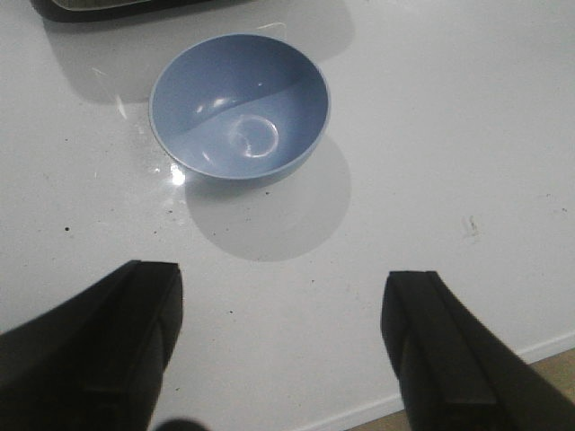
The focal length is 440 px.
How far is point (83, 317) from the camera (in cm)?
8.3
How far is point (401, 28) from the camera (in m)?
0.439
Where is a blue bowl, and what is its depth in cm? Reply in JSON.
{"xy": [240, 102], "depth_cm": 38.5}
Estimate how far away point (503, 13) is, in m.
0.446
